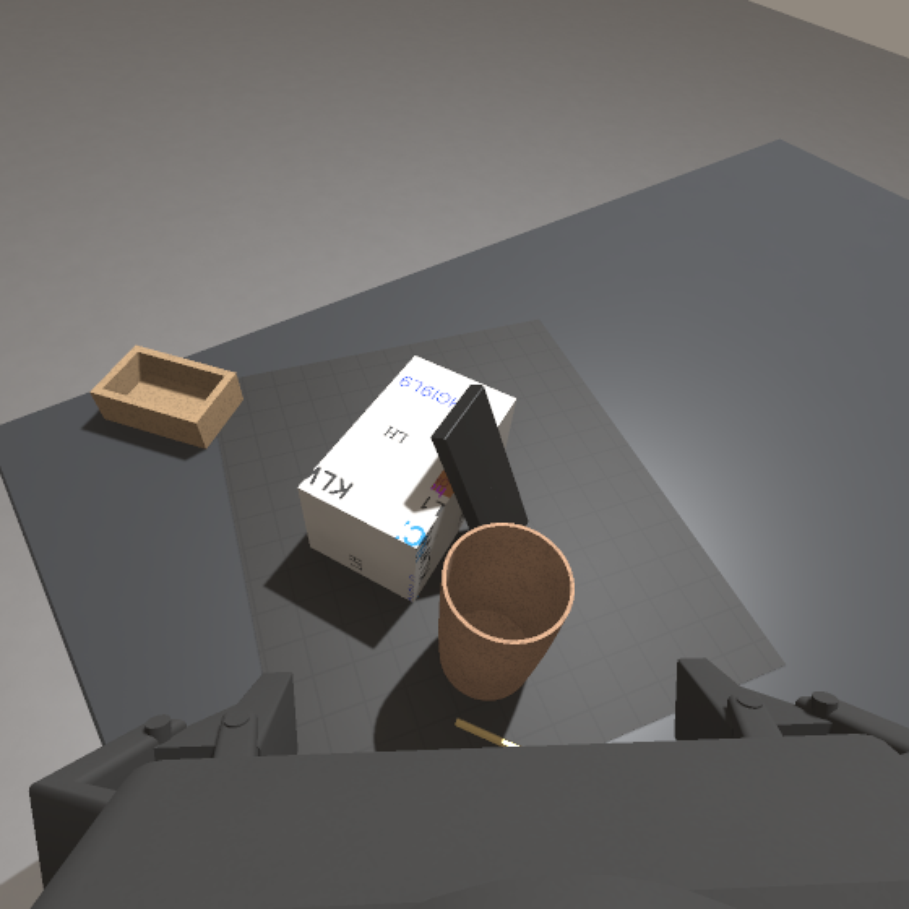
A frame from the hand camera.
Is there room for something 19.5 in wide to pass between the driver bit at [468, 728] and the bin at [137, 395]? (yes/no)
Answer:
no
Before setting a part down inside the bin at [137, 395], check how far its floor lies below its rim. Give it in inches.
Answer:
0.8 in
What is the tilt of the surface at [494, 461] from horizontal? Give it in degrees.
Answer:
66 degrees
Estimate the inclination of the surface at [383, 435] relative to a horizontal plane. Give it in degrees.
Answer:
0 degrees
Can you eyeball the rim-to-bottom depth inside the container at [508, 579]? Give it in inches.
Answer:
3.2 in
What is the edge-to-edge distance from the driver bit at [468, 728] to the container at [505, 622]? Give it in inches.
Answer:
0.5 in
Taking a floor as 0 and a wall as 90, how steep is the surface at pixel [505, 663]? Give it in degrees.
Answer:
89 degrees
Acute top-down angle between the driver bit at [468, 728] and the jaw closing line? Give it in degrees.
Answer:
24 degrees
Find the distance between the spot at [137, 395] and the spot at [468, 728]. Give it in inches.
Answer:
12.0 in
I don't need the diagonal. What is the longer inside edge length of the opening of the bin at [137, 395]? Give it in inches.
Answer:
2.5 in
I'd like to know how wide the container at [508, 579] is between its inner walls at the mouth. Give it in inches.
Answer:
2.1 in
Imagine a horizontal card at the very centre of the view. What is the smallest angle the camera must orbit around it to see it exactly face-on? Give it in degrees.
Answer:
39 degrees
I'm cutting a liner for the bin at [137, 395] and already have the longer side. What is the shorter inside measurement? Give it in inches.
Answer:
1.5 in
